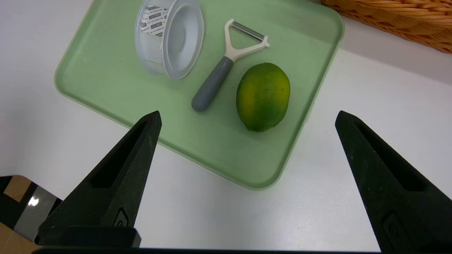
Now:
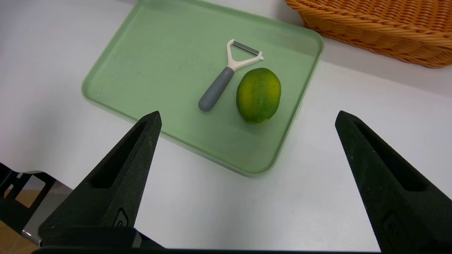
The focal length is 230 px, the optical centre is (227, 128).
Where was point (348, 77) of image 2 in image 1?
[371, 71]
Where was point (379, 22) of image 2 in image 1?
[426, 7]
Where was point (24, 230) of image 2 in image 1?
[16, 226]
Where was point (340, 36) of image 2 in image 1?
[365, 18]
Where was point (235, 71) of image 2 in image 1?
[234, 61]
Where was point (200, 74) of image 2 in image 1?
[193, 64]
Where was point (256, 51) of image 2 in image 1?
[261, 36]
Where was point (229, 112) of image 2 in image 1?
[228, 113]
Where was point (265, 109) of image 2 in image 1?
[271, 117]
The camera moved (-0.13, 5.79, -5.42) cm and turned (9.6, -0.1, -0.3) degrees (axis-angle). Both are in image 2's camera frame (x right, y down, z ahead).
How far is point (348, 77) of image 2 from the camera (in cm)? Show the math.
Match in image 1: (371, 71)
Lens distortion: small
Corrected for the turn = (371, 71) rotated by (-9.6, 0.1, 0.3) degrees = (368, 111)
Shift in y = 111 − 77 = 34 px
Pixels from centre = 111 − 128 = -17 px
Depth = (focal length × move down − pixels from centre × move ahead) ÷ shift = (230 × 5.79 − (-17) × (-5.42)) ÷ 34 = (1331.7 − 92.14) ÷ 34 = 1239.56 ÷ 34 = 36.5 cm
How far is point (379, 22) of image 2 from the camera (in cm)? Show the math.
Match in image 1: (426, 7)
Lens distortion: small
Corrected for the turn = (426, 7) rotated by (-9.6, 0.1, 0.3) degrees = (414, 53)
Shift in x = 414 − 379 = 35 px
Pixels from centre = 414 − 227 = 187 px
Depth = (focal length × move right − pixels from centre × move ahead) ÷ shift = (230 × (-0.13) − 187 × (-5.42)) ÷ 35 = (-29.9 − (-1013.54)) ÷ 35 = 983.64 ÷ 35 = 28.1 cm
